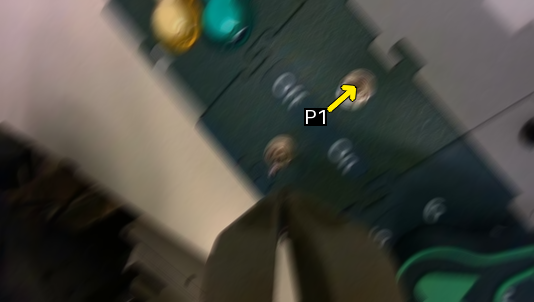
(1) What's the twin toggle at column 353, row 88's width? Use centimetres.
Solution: approximately 1.8 centimeters
